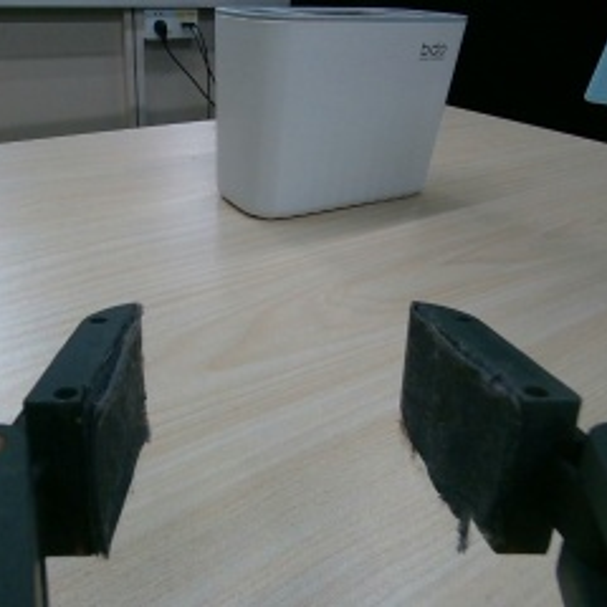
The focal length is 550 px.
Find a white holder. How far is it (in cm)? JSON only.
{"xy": [335, 107], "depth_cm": 31.0}
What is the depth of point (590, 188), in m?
0.420
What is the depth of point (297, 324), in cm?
23.9
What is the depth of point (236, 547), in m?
0.146
